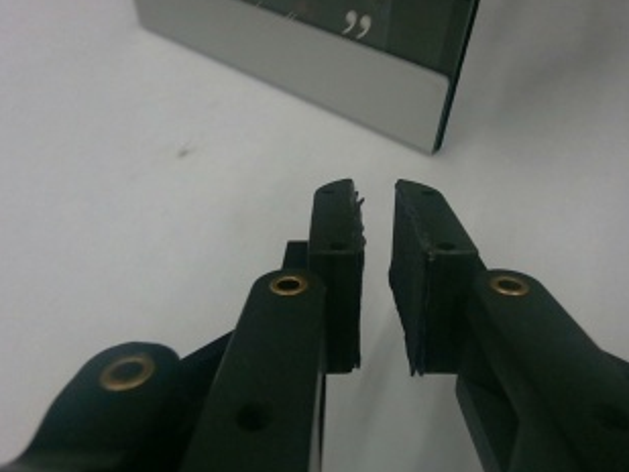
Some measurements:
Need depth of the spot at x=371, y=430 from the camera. 11 cm
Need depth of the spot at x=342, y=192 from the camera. 11 cm
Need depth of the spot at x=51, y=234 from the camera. 16 cm
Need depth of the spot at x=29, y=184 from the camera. 17 cm
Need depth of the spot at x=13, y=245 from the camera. 16 cm
